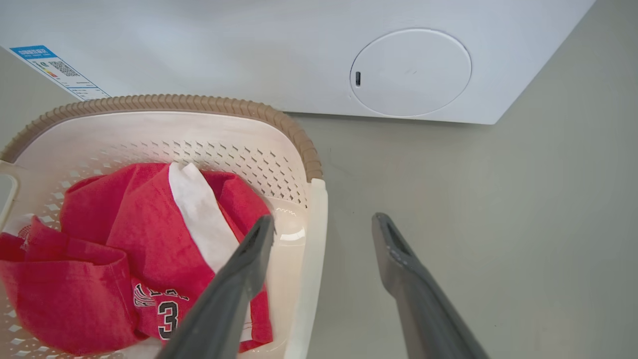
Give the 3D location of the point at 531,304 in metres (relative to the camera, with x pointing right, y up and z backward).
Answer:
(0.213, -0.125, -0.236)

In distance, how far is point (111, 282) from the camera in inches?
7.62

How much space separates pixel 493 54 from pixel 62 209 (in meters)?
0.388

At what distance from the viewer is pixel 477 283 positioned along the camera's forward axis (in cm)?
25.1

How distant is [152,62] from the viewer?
0.874ft

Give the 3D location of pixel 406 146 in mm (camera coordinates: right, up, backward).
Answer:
(113, 41, -313)

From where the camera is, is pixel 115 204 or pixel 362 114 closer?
pixel 115 204

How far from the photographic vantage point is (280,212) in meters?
0.277

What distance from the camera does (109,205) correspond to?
0.220 metres

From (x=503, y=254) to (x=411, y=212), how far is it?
0.102 meters

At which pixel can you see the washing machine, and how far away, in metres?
[199,40], 0.225 metres

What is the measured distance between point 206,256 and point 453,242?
253 millimetres

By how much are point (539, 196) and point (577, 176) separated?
0.053 m

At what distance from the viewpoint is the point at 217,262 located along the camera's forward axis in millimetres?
219

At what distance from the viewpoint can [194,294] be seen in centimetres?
21.7

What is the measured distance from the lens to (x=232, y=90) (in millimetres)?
294

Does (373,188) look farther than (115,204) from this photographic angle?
Yes
